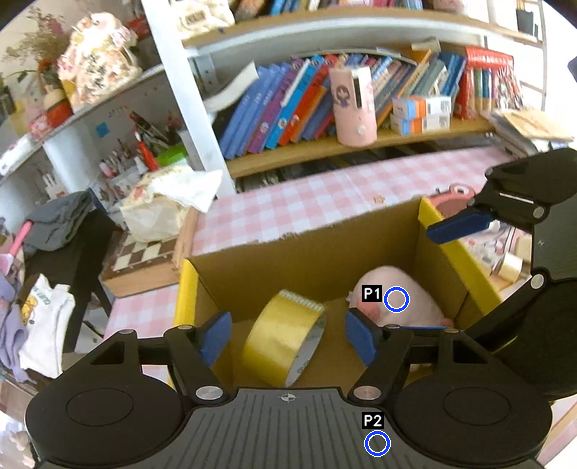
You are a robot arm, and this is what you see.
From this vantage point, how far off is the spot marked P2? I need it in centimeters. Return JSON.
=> {"value_cm": 4.2}
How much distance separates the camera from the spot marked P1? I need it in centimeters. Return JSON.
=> {"value_cm": 21.4}
